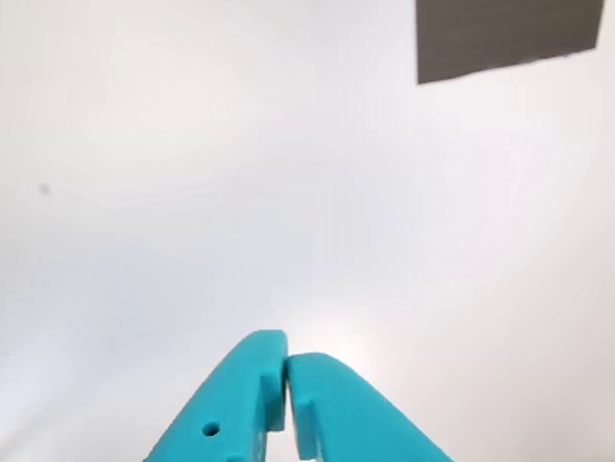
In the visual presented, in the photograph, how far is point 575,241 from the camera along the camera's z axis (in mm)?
177

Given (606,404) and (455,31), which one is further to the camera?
(606,404)

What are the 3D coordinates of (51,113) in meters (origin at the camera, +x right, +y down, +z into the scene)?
(-0.059, -0.027, 0.125)

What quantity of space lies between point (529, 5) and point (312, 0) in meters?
0.053

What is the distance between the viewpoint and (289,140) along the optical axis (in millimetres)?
138

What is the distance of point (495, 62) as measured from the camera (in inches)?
5.20

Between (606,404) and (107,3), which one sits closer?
(107,3)

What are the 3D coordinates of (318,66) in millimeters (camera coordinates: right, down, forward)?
(3, -39, 126)

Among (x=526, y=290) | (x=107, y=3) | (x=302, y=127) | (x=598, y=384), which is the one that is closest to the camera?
(x=107, y=3)

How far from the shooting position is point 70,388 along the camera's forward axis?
185mm

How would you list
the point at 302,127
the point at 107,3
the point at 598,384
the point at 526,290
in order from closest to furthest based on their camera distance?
the point at 107,3, the point at 302,127, the point at 526,290, the point at 598,384

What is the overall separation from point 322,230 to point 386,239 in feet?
0.069

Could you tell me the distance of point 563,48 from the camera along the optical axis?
133mm

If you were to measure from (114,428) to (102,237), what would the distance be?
9.0cm

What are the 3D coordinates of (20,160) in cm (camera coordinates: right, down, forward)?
(-7.0, -1.7, 13.1)

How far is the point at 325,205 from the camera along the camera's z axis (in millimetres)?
153

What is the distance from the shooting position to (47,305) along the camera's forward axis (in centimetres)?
16.1

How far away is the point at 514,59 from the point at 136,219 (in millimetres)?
108

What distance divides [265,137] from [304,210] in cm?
2.6

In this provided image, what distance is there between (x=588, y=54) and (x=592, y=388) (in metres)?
0.163

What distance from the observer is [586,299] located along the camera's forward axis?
198mm

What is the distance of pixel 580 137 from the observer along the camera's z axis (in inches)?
5.95

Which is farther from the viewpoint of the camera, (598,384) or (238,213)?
(598,384)
